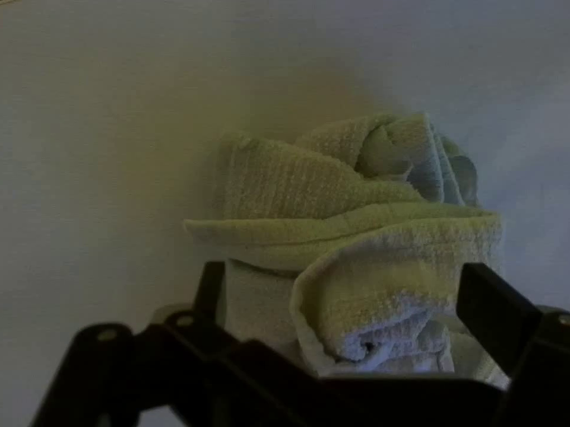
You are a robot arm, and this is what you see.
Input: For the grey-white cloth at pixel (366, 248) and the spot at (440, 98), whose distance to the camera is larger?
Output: The spot at (440, 98).
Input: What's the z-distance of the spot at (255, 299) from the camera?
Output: Approximately 24.6 centimeters.
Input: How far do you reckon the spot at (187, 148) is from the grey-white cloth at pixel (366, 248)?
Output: Approximately 12.2 centimeters.
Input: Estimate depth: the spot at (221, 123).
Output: Approximately 25.5 centimeters.
